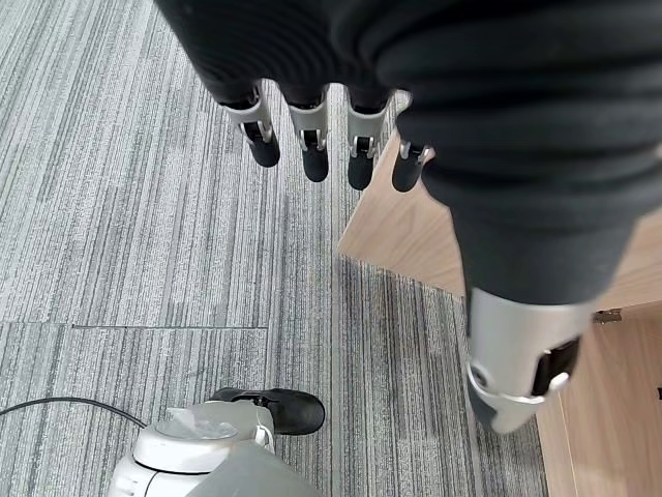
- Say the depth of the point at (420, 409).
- It's 0.582 m away.
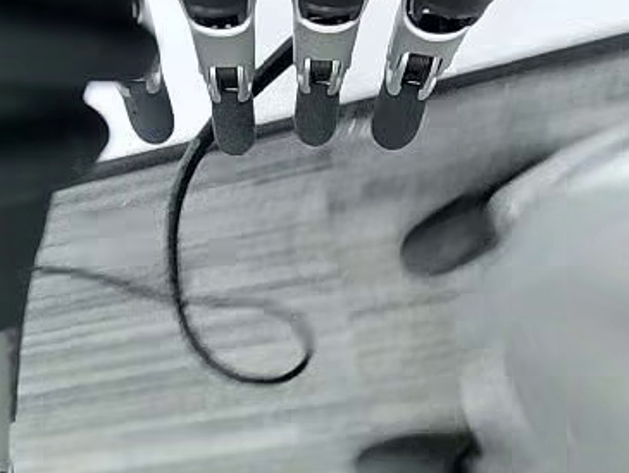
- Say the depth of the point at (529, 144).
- It's 0.626 m away.
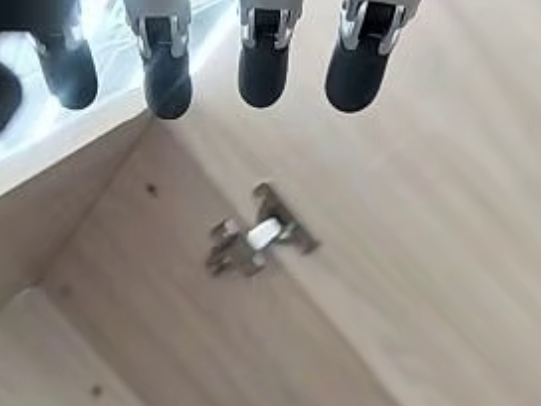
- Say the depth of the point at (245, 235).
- It's 0.511 m away.
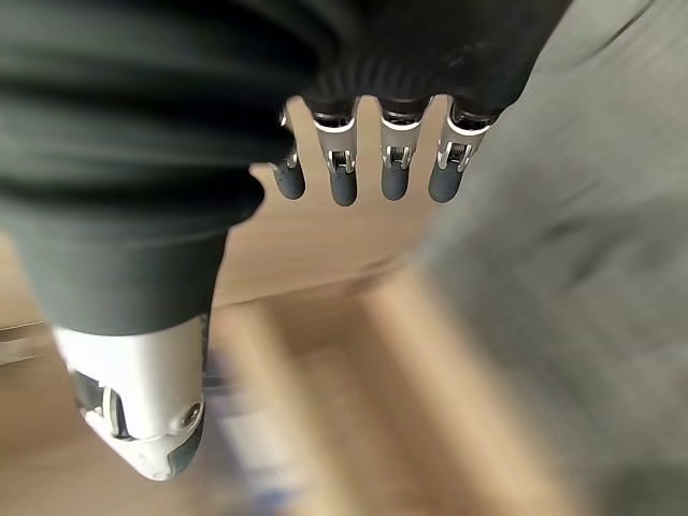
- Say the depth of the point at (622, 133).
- It's 0.526 m away.
